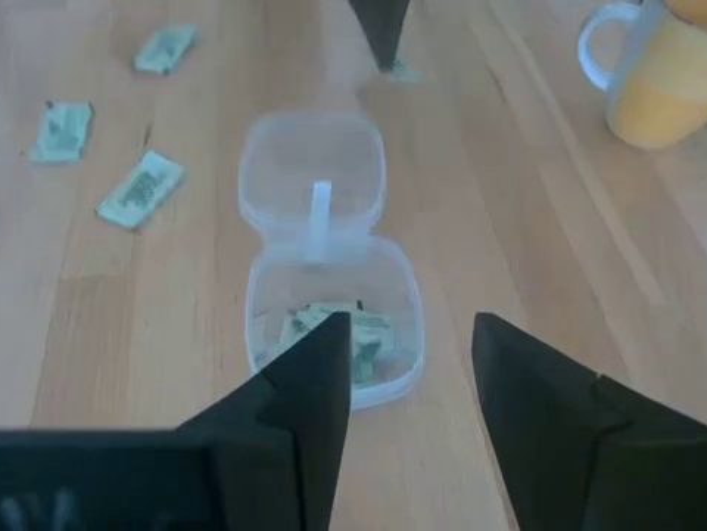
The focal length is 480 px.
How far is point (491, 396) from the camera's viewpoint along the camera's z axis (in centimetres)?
9.1

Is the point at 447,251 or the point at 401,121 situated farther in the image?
the point at 401,121

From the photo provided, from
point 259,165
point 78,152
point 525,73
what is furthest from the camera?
point 525,73

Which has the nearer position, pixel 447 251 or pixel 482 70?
pixel 447 251

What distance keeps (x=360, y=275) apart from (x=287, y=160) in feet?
0.308

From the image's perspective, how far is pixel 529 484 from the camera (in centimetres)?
7.7

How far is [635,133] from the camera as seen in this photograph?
366 millimetres

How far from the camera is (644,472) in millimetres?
50

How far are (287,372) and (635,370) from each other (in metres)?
0.272

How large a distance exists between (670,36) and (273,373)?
0.357m

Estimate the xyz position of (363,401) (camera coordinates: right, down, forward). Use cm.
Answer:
(0.5, 7.2, 25.1)

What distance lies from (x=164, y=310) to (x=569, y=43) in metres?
0.440

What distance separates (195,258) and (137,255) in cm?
3.8

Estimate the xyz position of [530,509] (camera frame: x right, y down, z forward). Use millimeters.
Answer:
(29, 40, 77)

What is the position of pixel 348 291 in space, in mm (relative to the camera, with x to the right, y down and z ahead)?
(-3, 16, 301)

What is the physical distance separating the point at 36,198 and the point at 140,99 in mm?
118

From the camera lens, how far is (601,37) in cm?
38.9

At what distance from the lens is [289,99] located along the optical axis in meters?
0.401

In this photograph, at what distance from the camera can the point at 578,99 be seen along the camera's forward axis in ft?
1.340

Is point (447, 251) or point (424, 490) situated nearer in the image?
point (424, 490)

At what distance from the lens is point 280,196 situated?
1.098 ft

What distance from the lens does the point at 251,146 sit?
0.282m

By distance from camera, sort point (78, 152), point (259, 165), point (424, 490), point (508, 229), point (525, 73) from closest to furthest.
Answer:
1. point (424, 490)
2. point (259, 165)
3. point (508, 229)
4. point (78, 152)
5. point (525, 73)
